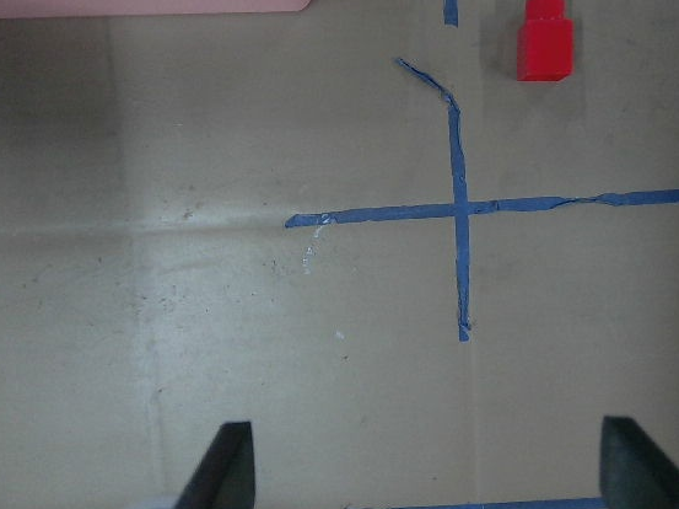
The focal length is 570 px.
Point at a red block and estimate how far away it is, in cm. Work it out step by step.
Pixel: (544, 53)
Edges: (518, 36), (572, 36)
Size in pixels = 572 − 518 = 54 px
True size ≈ 3.6 cm
Distance from the camera = focal length × true size / size in pixels = 570 × 3.6 / 54 = 38.0 cm
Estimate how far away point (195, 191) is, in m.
0.43
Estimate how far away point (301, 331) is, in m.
0.44
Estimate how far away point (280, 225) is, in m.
0.43
